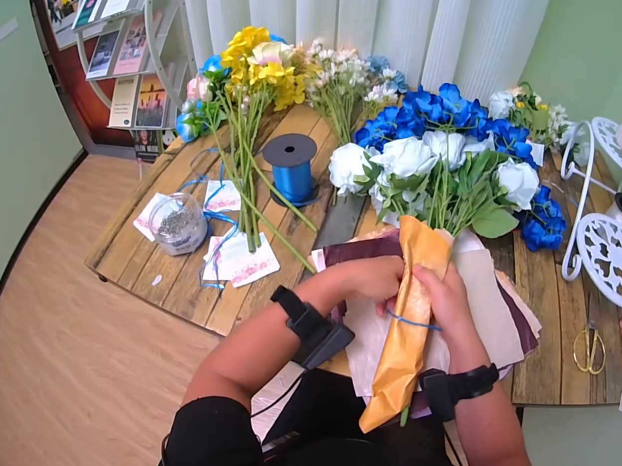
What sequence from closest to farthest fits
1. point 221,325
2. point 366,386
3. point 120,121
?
point 366,386
point 221,325
point 120,121

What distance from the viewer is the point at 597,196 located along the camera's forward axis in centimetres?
52.5

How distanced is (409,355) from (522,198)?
29.8 centimetres

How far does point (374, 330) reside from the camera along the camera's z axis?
389mm

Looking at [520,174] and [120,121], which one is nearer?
[520,174]

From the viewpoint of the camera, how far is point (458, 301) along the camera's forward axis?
32.7 centimetres

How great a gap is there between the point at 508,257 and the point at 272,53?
2.234 feet

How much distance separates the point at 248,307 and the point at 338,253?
15.6 centimetres

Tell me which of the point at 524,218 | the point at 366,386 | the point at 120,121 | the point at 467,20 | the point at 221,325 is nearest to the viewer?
the point at 366,386

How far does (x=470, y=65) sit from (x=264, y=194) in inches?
25.94

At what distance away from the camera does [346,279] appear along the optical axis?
0.33m

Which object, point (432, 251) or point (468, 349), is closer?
point (468, 349)

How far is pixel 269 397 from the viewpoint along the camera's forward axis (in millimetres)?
976

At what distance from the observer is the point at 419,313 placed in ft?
1.11

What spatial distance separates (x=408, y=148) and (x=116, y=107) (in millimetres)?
1309

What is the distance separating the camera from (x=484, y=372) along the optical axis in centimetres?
29.0

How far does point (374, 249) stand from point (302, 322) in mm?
194

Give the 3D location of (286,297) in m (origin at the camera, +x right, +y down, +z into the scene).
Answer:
(-0.028, 0.069, 0.327)

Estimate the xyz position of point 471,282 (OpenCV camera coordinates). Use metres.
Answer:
(0.244, 0.078, 0.421)

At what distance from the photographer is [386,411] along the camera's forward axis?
29.9 centimetres

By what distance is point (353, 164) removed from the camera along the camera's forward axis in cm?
45.6

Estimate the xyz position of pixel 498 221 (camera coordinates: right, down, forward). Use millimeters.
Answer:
(294, -19, 422)

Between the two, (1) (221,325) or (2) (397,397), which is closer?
(2) (397,397)
